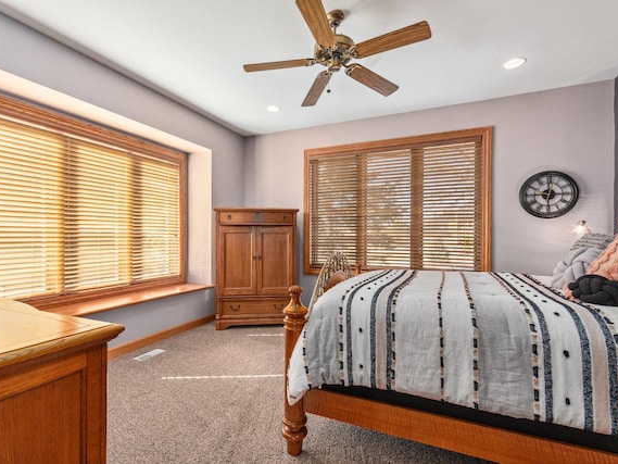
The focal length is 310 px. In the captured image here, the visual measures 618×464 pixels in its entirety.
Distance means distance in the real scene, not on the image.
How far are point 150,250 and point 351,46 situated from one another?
292 cm

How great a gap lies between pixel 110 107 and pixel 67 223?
3.56 feet

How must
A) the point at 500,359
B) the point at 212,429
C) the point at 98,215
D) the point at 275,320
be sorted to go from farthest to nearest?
the point at 275,320 → the point at 98,215 → the point at 212,429 → the point at 500,359

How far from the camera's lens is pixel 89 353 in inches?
31.1

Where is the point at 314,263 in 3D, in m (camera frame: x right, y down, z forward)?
(0.07, 0.42, 4.13)

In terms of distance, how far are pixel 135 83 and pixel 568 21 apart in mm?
3438

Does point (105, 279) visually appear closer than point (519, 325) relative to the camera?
No

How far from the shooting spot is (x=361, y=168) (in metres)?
3.89

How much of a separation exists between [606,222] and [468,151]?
137cm

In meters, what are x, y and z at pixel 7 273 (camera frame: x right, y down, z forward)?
(-2.28, 0.31, 2.27)

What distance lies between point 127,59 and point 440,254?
3.55m

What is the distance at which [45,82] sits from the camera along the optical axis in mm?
2188

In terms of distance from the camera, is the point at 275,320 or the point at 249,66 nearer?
the point at 249,66

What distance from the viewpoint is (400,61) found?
101 inches

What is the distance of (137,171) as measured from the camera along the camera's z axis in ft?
10.9

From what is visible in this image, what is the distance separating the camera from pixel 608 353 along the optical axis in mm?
1103

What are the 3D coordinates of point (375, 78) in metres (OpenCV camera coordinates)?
(0.47, -1.10, 2.23)

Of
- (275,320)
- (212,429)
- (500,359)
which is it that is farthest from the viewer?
(275,320)

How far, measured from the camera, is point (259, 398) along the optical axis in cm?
209

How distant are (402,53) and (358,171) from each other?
1572 mm

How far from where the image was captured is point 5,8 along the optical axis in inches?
75.8

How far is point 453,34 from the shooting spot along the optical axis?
7.34ft

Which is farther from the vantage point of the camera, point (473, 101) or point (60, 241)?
point (473, 101)
